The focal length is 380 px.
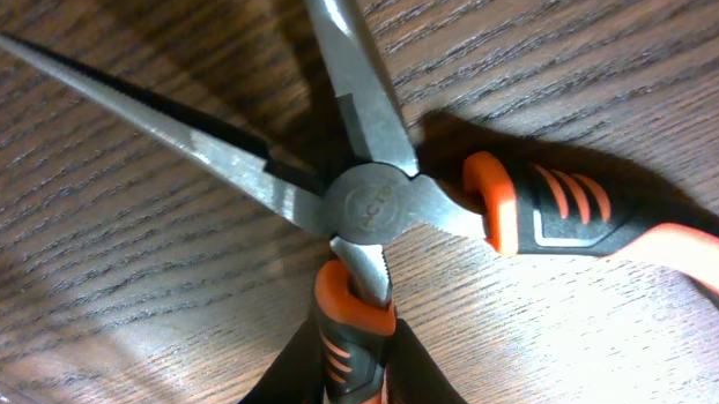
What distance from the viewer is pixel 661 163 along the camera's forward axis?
0.082 m

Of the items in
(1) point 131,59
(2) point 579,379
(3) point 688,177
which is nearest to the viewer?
(1) point 131,59

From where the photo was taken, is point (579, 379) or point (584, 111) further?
point (579, 379)

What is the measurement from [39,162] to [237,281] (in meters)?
0.045

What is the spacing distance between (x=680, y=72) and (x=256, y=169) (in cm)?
8.3

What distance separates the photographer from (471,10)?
0.210ft

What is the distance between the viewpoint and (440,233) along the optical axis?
86 millimetres

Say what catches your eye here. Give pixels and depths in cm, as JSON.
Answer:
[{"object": "spread-open pliers", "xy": [368, 207], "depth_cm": 6.5}]

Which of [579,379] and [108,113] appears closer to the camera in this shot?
[108,113]

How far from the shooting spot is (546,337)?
105 millimetres

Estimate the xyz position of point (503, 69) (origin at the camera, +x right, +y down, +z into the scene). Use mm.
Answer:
(27, -24, 69)

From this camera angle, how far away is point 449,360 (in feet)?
0.350

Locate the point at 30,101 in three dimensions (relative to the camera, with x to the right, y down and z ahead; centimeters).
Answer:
(-5.8, -1.8, 6.4)

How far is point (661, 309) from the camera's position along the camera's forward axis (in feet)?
0.341

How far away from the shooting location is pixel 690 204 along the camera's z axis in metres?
0.087

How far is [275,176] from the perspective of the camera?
0.219 feet

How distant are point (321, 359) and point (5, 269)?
72mm

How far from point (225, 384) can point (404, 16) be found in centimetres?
10.2
